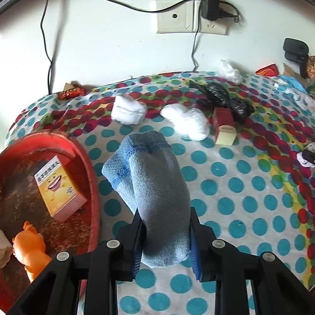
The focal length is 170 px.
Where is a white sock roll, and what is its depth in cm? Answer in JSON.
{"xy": [128, 110], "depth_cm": 25.6}
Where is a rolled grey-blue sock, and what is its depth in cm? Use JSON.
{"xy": [150, 183], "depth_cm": 10.6}
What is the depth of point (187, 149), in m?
0.26
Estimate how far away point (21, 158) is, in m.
0.26
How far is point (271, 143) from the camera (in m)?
0.27
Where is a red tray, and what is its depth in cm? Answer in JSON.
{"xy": [87, 161], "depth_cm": 20.5}
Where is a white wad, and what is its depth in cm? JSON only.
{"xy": [189, 121], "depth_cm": 24.1}
